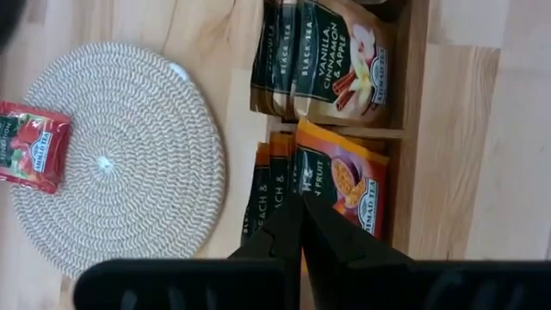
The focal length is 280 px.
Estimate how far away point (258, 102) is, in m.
0.132
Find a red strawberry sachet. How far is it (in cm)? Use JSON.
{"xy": [35, 128], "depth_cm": 22.7}
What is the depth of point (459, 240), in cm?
17.9
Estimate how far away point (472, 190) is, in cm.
17.7
